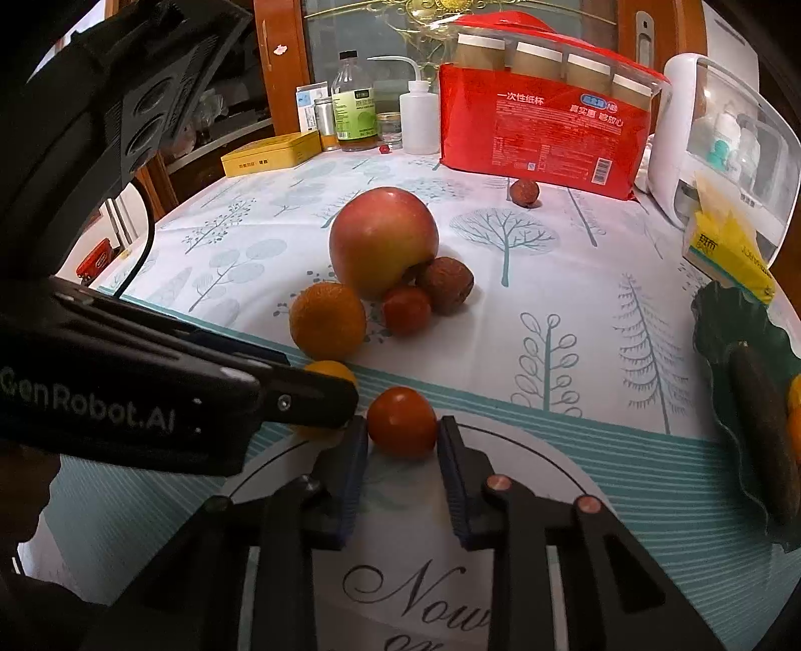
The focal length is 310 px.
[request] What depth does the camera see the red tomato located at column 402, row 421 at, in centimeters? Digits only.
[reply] 11.2
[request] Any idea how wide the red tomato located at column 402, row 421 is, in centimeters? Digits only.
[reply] 2.7
